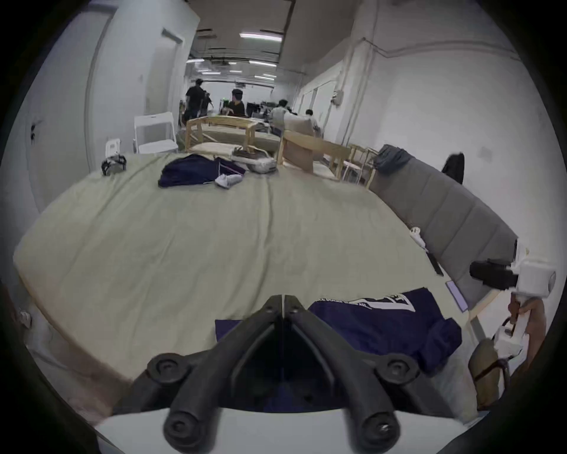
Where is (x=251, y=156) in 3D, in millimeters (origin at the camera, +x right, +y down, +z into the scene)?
(-177, -393, 860)

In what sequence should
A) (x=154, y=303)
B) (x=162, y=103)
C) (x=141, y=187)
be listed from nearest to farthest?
(x=154, y=303)
(x=141, y=187)
(x=162, y=103)

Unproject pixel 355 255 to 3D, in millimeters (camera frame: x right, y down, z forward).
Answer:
(225, 88, 492)

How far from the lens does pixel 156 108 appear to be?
6.193 ft

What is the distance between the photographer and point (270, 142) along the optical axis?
1.916 m

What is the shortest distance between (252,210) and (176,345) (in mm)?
440

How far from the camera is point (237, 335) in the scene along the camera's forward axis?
68mm

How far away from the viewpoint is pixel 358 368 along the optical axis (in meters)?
0.047

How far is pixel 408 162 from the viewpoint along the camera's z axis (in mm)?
815

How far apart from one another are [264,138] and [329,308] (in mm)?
2045

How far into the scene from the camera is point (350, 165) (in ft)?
7.134

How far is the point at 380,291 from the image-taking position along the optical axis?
0.393m

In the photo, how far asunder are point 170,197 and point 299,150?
91.0cm

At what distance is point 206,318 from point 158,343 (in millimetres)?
102

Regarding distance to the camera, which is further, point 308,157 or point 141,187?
point 308,157

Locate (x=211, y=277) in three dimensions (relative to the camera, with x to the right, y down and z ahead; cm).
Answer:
(-14.9, 10.3, 31.7)

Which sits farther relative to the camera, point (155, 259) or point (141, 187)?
point (141, 187)

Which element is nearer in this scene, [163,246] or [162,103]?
[163,246]

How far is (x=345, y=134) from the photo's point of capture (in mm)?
3300

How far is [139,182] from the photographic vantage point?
1.742ft

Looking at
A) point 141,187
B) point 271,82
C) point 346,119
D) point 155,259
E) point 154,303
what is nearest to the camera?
point 154,303

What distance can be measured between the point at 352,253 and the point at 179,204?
57.9 centimetres

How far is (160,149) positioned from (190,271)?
4.854 feet
